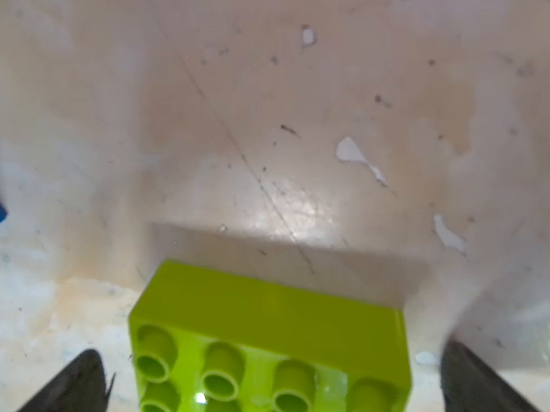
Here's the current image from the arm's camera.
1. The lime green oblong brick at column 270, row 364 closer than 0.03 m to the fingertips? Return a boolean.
true
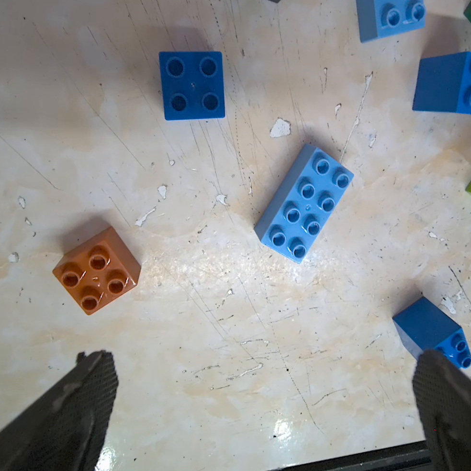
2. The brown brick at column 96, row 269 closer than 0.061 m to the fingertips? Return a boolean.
false
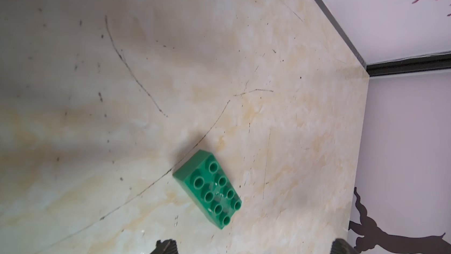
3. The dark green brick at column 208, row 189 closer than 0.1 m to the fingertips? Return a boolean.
true
